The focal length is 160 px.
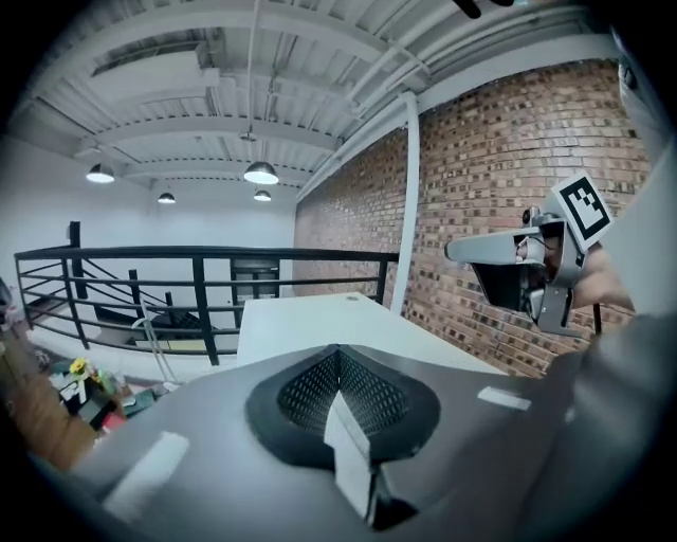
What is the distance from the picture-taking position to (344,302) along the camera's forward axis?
75.9cm

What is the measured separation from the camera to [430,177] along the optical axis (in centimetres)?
112.3

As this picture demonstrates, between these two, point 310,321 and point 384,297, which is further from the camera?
point 384,297

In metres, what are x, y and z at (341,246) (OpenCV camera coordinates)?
(0.031, -0.371, 2.590)

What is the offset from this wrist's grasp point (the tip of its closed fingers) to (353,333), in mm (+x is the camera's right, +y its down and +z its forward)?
(39, 158, 386)

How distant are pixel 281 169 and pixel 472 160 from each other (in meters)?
4.58

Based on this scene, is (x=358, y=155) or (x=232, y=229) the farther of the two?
(x=232, y=229)

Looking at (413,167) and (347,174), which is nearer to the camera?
(413,167)

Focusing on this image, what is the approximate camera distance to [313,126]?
220.5 centimetres

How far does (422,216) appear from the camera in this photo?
48.34 inches

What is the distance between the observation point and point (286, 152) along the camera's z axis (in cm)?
320.9

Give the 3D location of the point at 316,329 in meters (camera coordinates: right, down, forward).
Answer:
(-0.074, 0.201, 0.504)

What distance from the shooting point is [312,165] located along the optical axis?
3.88m

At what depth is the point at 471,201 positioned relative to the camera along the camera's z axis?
853 millimetres

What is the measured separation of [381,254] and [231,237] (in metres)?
5.44

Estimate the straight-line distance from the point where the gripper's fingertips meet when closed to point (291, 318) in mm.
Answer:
501

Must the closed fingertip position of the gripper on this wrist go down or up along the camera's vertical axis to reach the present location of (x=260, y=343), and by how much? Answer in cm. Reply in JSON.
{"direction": "down", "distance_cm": 15.4}

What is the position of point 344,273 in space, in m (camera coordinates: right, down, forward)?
(0.079, 0.076, 2.475)

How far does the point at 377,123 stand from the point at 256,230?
506.8 cm

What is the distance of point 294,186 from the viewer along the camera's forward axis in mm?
5519

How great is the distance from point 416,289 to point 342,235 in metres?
1.57

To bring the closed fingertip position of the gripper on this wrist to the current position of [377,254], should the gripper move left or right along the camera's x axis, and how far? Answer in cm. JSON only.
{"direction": "right", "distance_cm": 31.0}

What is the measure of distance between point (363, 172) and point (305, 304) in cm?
204.3

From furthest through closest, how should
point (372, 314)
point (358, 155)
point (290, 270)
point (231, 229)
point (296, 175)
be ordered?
point (290, 270) > point (231, 229) > point (296, 175) > point (358, 155) > point (372, 314)

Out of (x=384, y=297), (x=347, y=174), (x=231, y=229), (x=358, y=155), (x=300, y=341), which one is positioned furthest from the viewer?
(x=231, y=229)

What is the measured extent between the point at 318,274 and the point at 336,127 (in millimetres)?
2928

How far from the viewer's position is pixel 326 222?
319.6 centimetres
